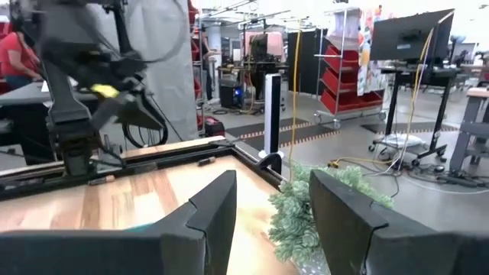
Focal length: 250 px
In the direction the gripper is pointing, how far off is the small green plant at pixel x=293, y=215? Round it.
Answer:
13 centimeters
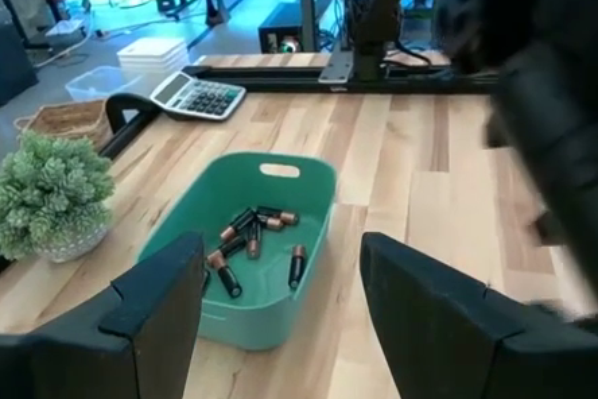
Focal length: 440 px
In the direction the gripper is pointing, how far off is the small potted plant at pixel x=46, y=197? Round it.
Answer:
32 centimeters
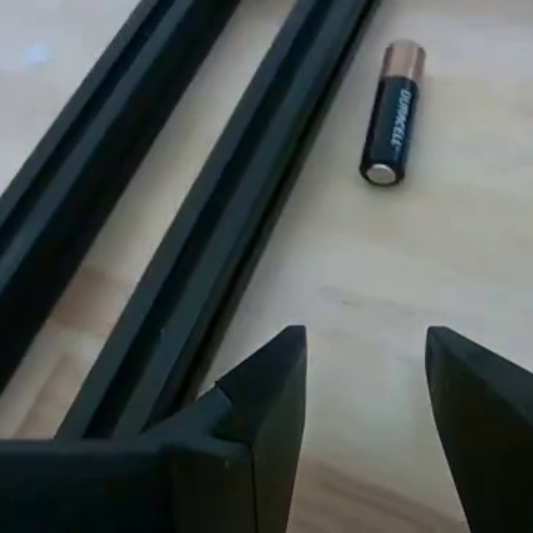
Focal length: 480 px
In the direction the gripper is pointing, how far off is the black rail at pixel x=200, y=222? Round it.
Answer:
4 centimeters
